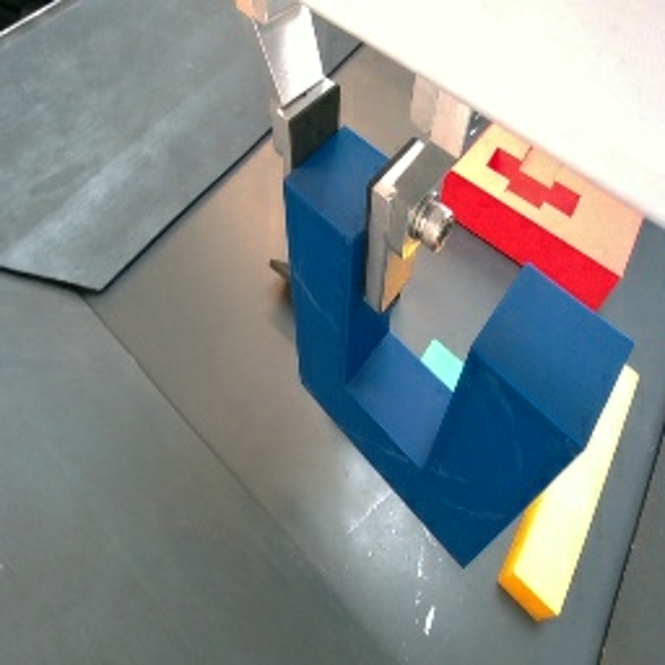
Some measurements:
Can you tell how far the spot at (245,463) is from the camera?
38.7 cm

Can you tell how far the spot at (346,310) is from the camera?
13.8 cm

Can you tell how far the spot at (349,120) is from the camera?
59.4 cm

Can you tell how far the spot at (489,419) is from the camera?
10.9 cm

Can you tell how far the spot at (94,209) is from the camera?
45.8 cm

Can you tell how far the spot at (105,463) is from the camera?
31.0 cm

